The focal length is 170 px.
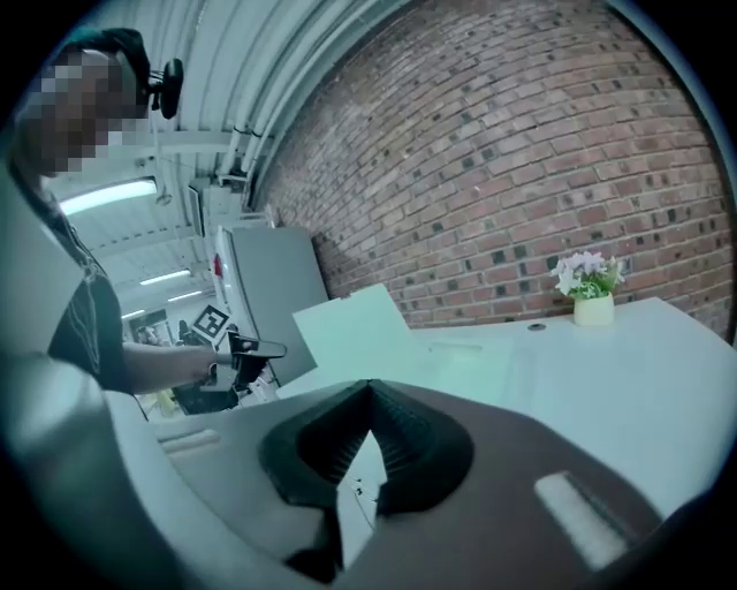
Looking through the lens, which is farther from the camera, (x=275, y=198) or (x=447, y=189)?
(x=275, y=198)

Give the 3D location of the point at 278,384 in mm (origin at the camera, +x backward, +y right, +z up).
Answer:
(-815, -474, -481)

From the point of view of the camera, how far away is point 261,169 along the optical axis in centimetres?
160.4

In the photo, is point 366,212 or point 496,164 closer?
point 496,164

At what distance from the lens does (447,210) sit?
1.934 ft

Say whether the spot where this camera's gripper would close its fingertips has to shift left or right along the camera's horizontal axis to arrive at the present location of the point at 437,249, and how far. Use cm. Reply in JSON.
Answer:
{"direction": "right", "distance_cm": 29.3}

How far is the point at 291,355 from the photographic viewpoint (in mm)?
907

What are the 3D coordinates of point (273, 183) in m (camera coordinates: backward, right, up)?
(-1.486, -0.955, 1.143)

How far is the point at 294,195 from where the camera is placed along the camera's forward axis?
1256mm

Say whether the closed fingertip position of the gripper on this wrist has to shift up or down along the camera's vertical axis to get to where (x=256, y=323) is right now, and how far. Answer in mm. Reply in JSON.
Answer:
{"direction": "down", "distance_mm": 94}

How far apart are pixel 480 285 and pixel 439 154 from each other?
528 millimetres

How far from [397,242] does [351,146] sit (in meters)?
0.611

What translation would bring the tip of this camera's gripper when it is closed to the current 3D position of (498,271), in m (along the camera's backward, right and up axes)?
(-0.422, 0.475, 0.136)

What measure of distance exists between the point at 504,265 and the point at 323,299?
0.994 m

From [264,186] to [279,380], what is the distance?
2.050 metres

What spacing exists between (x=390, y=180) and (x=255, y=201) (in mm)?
2192

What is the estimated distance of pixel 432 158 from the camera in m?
0.559

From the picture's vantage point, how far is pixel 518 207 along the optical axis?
0.426m

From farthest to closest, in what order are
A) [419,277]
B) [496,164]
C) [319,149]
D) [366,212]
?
1. [319,149]
2. [366,212]
3. [419,277]
4. [496,164]

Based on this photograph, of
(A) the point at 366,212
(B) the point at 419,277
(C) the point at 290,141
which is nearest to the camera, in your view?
(B) the point at 419,277

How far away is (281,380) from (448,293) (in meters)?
0.942

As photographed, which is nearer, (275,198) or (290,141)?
(290,141)

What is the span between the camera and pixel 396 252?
792mm

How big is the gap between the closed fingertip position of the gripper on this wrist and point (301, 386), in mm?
568

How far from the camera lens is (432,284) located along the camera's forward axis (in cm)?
71.5

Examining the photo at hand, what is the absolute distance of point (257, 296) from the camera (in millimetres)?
829

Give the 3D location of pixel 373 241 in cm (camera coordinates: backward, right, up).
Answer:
(-86.3, 3.7, 27.3)
